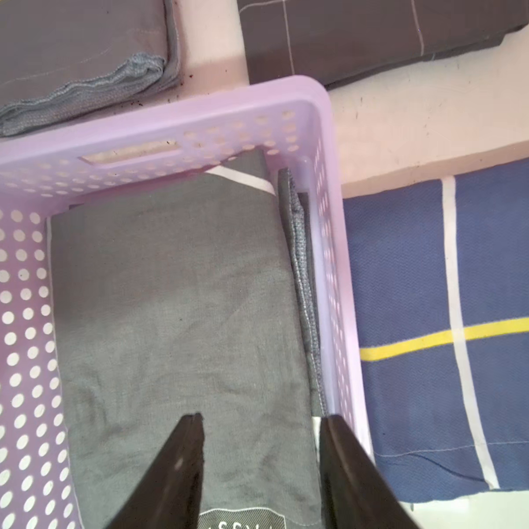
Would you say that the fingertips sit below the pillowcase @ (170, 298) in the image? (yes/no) yes
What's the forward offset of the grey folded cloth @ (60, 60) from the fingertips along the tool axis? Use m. 0.227 meters
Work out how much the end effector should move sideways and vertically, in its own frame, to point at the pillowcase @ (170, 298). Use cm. left 7.7 centimeters and down 3.4 centimeters
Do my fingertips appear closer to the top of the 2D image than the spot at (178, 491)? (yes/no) yes
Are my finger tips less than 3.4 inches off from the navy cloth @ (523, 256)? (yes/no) no
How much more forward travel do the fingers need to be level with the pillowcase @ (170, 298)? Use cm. 12.6 centimeters
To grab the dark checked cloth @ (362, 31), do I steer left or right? right
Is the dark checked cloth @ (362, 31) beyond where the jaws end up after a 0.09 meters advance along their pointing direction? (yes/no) yes
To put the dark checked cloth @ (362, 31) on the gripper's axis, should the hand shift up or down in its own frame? up
